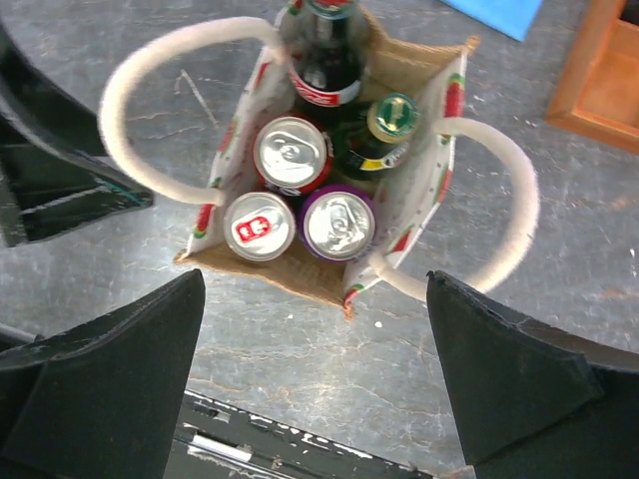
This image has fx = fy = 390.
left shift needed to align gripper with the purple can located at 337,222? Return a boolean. false
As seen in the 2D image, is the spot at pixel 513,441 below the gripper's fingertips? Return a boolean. True.
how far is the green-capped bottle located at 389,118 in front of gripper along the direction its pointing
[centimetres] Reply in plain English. Along the tool axis, the green-capped bottle located at 389,118 sits beyond the tool tip by 11.8 cm.
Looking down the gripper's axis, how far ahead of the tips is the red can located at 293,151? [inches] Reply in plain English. The along-axis distance from the fingertips to the red can located at 293,151 works out to 6.3 in.
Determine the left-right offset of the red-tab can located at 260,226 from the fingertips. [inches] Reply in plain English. Taken left-right from the claw, the red-tab can located at 260,226 is located 1.6 in left.
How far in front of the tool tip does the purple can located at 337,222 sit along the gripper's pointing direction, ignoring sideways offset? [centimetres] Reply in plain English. The approach-axis offset between the TCP and the purple can located at 337,222 is 12.3 cm.
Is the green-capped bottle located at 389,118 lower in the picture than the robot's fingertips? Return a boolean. False.
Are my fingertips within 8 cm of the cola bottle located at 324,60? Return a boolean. false
